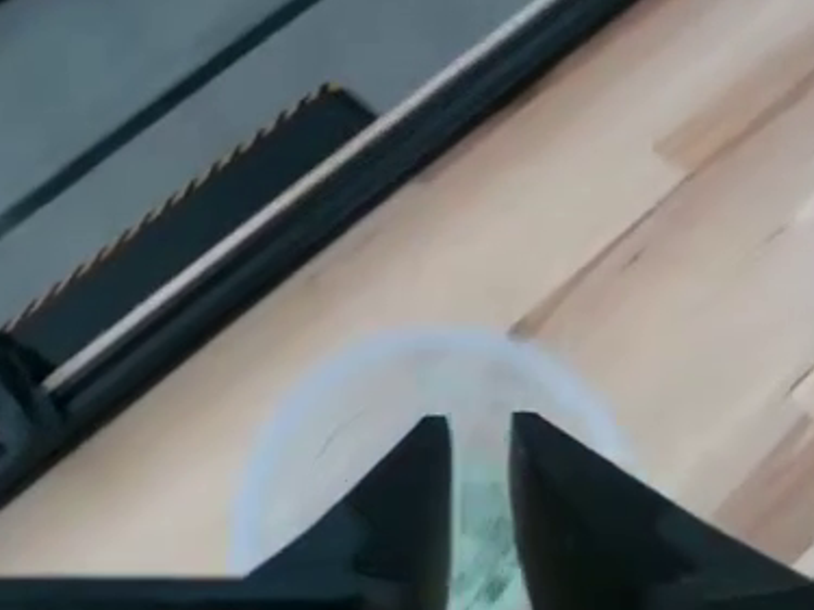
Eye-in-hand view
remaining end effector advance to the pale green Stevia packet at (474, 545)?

11.4 cm.

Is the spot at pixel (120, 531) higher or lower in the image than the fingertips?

Lower.

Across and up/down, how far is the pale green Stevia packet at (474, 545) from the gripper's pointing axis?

0.8 cm to the right and 10.6 cm down.

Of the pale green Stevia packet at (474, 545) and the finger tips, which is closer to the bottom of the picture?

The pale green Stevia packet at (474, 545).

